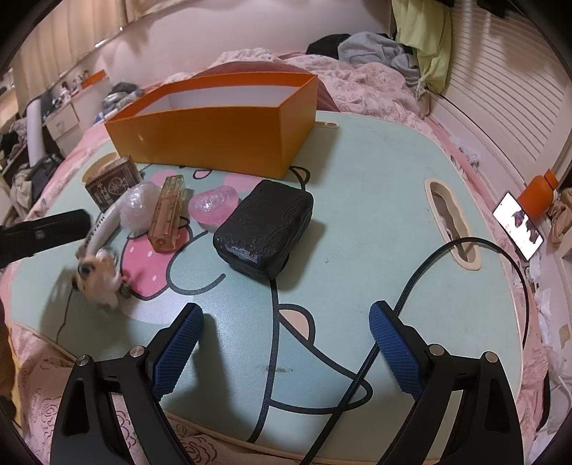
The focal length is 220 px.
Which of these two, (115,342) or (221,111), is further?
(221,111)

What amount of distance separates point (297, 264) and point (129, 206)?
0.134 metres

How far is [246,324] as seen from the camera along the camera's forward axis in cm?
11.4

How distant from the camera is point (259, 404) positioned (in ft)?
0.288

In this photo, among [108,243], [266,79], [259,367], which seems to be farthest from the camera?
[266,79]

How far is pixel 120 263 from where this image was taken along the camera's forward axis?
138 mm

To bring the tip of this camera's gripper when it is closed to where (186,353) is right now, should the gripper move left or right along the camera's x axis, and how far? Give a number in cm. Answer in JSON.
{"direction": "left", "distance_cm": 4.7}

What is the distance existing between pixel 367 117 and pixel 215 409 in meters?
0.356

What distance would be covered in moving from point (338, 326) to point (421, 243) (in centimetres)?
8.9

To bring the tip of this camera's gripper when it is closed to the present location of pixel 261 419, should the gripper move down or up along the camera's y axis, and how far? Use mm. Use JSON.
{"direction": "down", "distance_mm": 51}

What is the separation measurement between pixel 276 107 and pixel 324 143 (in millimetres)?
101

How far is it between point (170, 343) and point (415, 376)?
0.310 ft

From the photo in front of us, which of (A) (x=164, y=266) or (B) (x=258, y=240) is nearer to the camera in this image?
(B) (x=258, y=240)

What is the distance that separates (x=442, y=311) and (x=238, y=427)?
136 mm

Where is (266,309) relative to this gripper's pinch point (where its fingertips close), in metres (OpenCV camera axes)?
(-0.012, 0.000, -0.011)

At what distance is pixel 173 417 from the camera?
3.13 inches

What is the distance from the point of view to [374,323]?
102 mm

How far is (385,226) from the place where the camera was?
0.490ft

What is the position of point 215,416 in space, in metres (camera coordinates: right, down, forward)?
(-0.036, 0.089, 0.083)

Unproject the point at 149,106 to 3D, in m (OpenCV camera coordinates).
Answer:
(-0.203, -0.204, 0.234)

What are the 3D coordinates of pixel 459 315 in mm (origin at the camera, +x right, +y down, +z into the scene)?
(115, 47, 106)

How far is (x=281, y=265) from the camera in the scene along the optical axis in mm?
126

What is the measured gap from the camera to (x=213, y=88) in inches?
9.12

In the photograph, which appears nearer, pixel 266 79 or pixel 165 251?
pixel 165 251

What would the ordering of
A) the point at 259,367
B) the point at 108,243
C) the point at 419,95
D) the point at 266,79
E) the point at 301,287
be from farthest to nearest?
1. the point at 419,95
2. the point at 266,79
3. the point at 108,243
4. the point at 301,287
5. the point at 259,367

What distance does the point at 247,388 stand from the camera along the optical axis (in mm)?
93

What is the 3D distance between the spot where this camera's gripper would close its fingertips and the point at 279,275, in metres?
0.018
